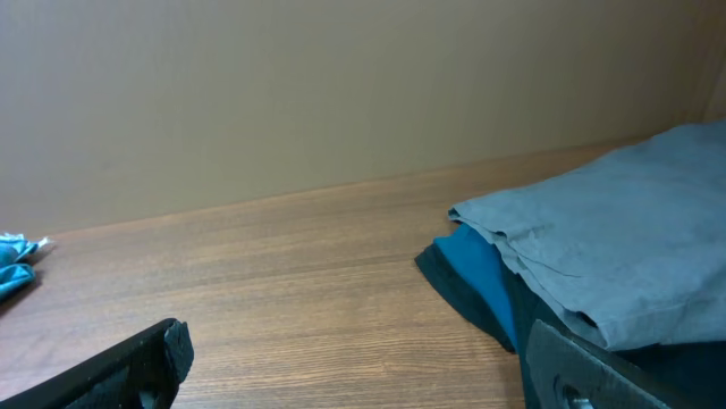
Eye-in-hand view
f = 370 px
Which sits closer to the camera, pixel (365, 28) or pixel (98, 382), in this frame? pixel (98, 382)
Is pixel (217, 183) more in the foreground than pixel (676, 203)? no
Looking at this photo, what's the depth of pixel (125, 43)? 20.3 inches
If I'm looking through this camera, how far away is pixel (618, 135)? 22.8 inches
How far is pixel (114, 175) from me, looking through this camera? 24.5 inches
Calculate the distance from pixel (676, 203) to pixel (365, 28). 16.2 inches
